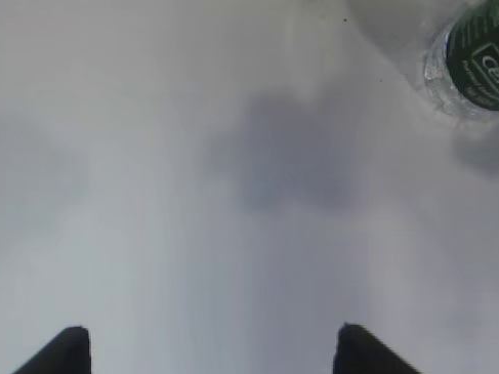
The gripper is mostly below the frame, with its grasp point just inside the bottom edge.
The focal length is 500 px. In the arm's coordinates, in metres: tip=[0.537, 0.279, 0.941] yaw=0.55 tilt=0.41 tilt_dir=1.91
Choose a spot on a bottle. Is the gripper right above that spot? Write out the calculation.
Bottle: pixel (488, 52)
Where the gripper would land: (181, 295)
Error right in the image ≈ 0.141 m
Error up in the image ≈ 0.120 m
Image right, in the arm's axes = (cos(yaw), sin(yaw)) = (cos(0.55), sin(0.55)) = (0.853, 0.523)
Image up, in the arm's axes = (-sin(yaw), cos(yaw)) = (-0.523, 0.853)
Move = error right × image right + error up × image up = 0.141 × (0.853, 0.523) + 0.120 × (-0.523, 0.853) = (0.058, 0.176) m
New position = tip + move = (0.537, 0.279) + (0.058, 0.176) = (0.595, 0.455) m
Length of the move = √(0.058² + 0.176²) = 0.185 m
Lined up (within 0.02 m)? 0.185 ≥ 0.02, so no
